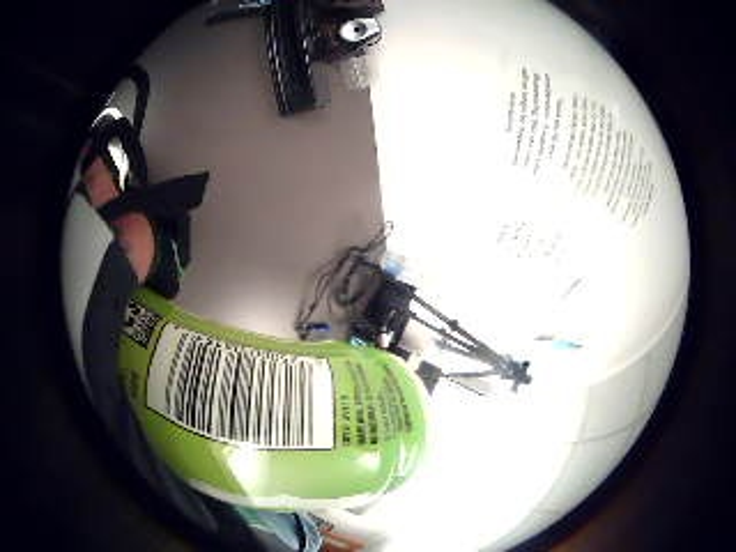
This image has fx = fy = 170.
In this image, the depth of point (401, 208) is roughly 19.7 inches.
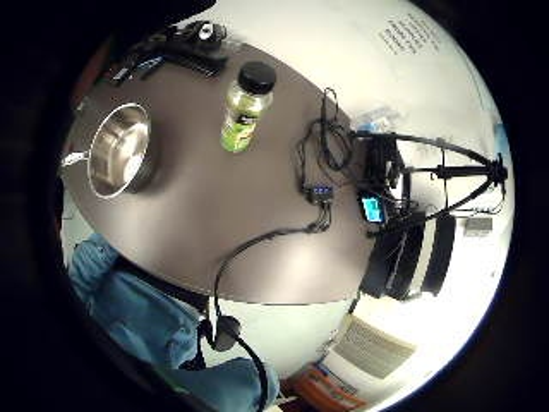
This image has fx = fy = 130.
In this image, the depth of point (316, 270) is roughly 13.7 inches.
